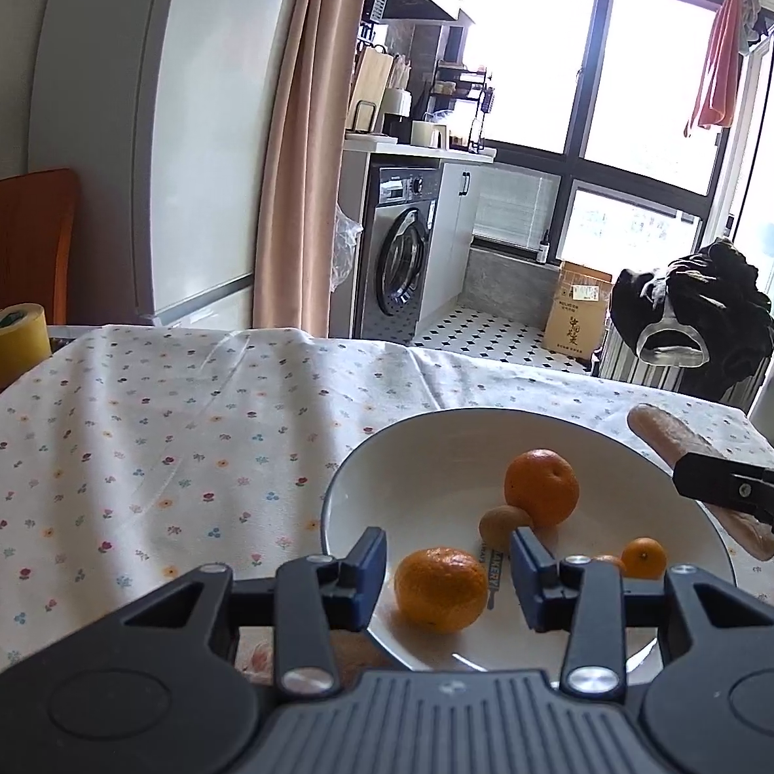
Would the gripper, opening to 10 cm, be too small for the orange at <439, 584>? Nope
To get to the white plate at <424, 477>, must the brownish-yellow round fruit at <643, 557> move right or left in the picture? left
Pretend the robot grabs the orange at <439, 584> and brings it to the brownish-yellow round fruit at <643, 557>. Does the gripper carry it left or right in the frame? right
